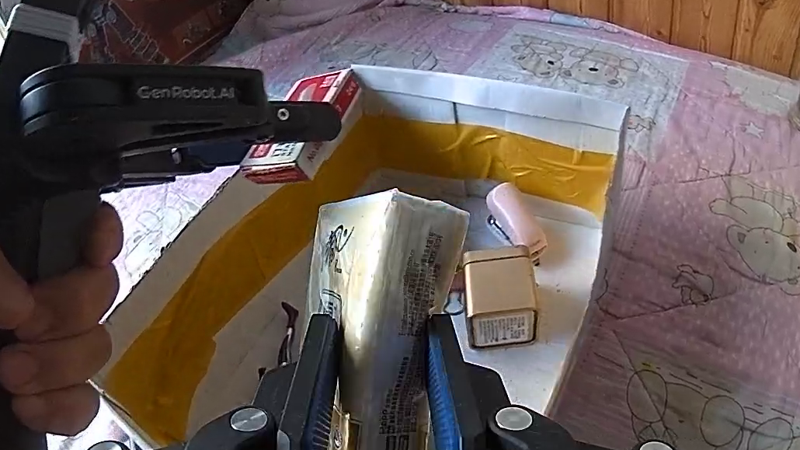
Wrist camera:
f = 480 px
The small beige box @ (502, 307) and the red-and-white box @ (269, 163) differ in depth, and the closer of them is the red-and-white box.
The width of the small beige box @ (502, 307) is 4.3 centimeters.
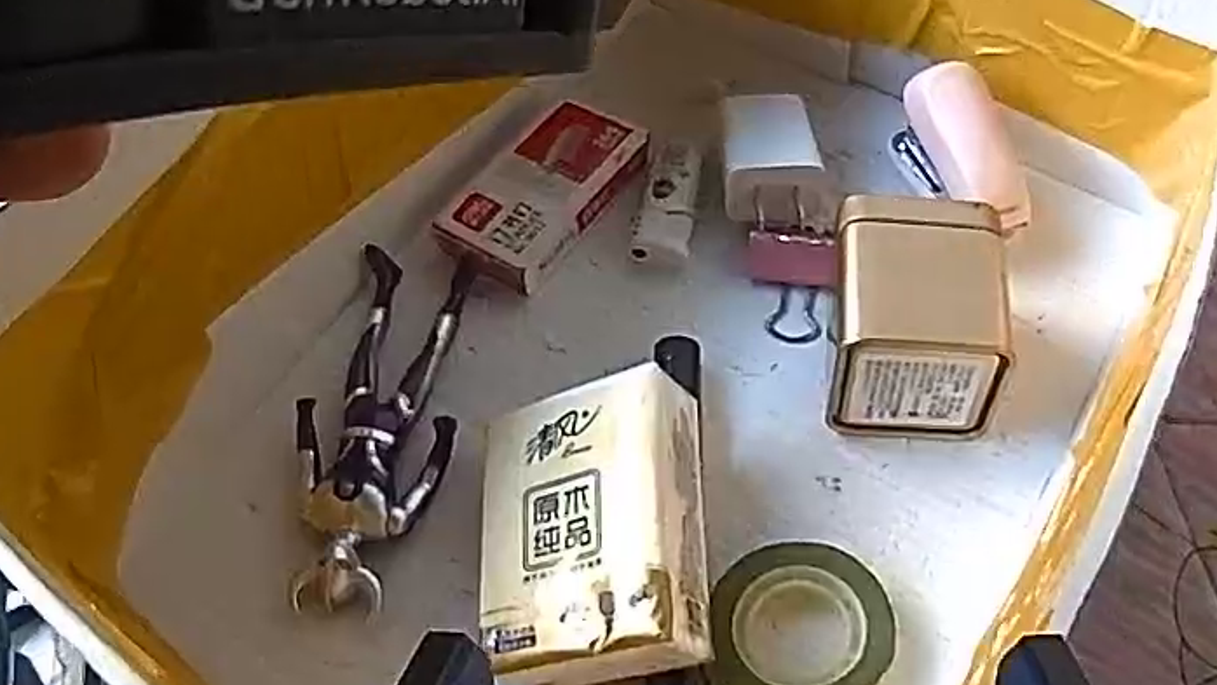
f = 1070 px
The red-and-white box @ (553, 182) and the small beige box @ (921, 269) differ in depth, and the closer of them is the small beige box.
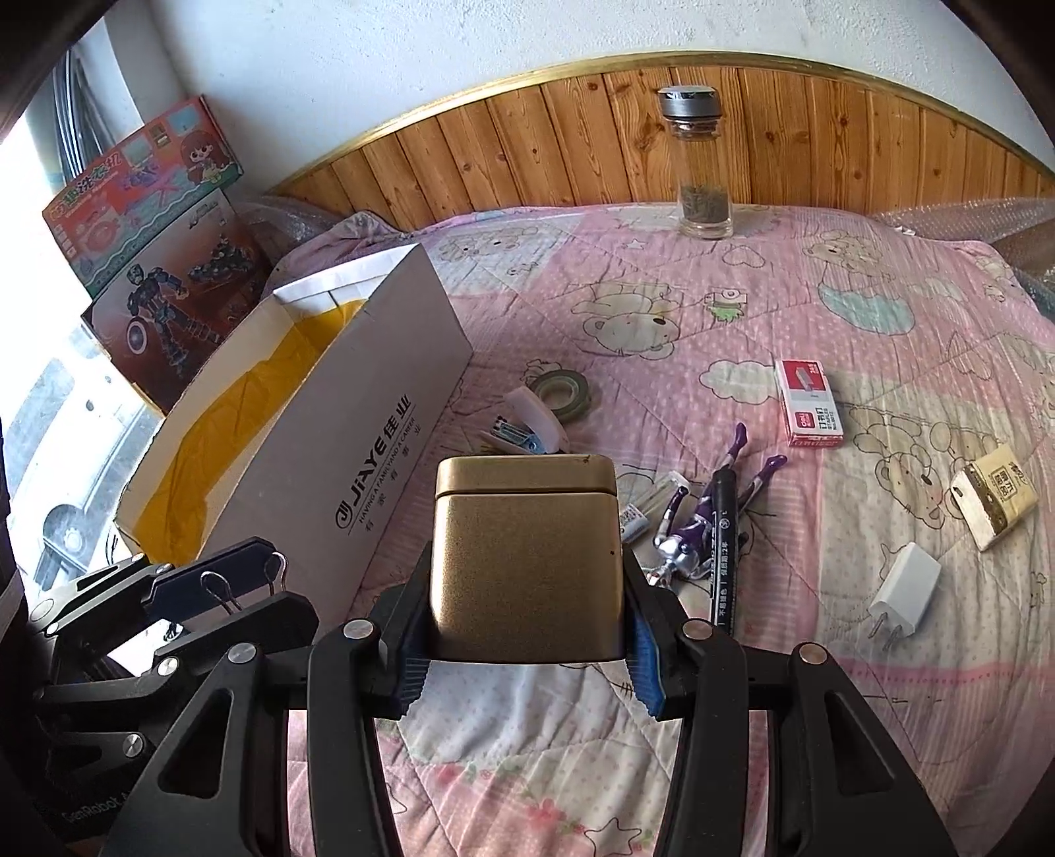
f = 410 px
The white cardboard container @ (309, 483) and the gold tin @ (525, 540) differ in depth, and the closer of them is the gold tin.
